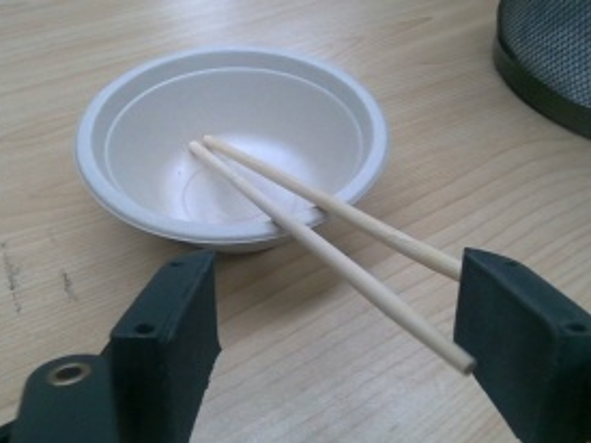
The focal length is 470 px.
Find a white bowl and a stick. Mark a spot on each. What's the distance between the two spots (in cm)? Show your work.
White bowl: at (261, 97), depth ≈ 23.4 cm
Stick: at (338, 207), depth ≈ 17.0 cm
Gap across the image ≈ 7.0 cm
Depth gap = 23.4 - 17.0 = 6.4 cm
Straight-line distance = sqrt(gap across the image^2 + depth gap^2) = sqrt(7.0^2 + 6.4^2) = 9.5 cm
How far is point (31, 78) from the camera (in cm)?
29.4
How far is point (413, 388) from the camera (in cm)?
17.7
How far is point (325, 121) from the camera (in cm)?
22.9
